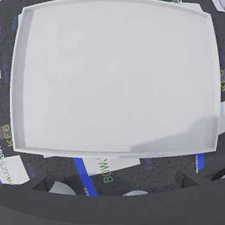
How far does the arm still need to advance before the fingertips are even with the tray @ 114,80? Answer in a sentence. For the fingertips to be even with the tray @ 114,80, the arm must advance 58 mm.
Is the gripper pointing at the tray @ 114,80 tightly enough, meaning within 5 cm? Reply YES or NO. NO.
